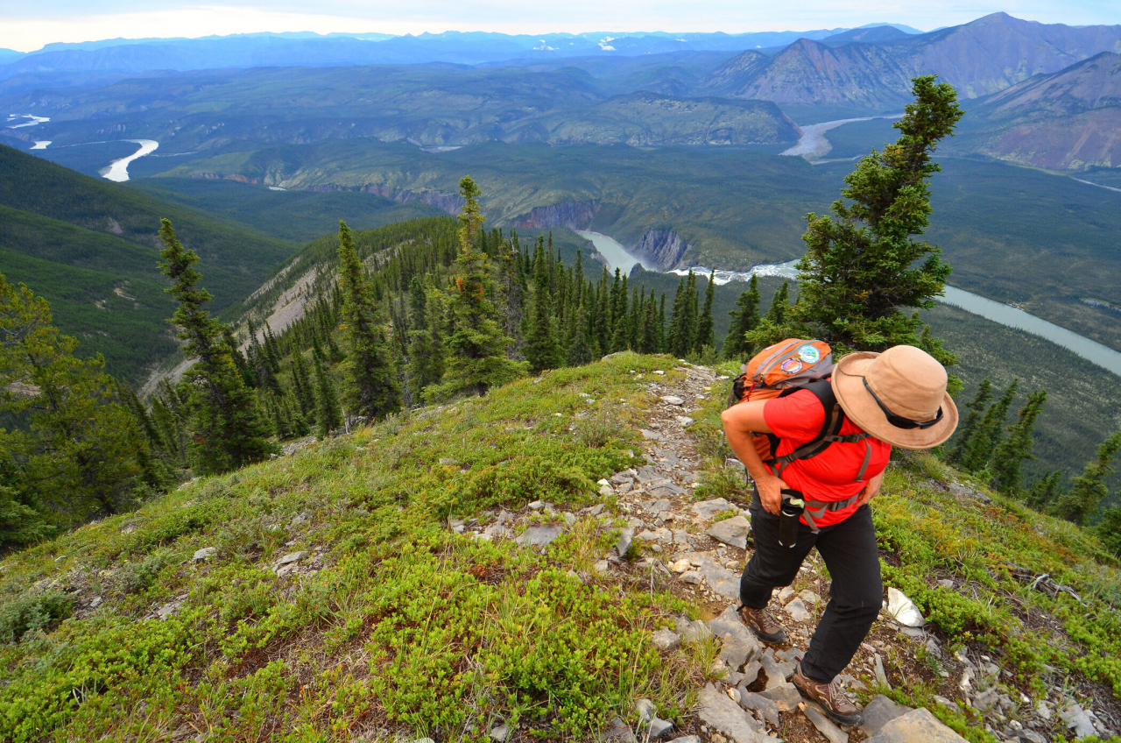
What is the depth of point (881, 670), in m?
4.336
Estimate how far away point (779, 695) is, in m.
3.996
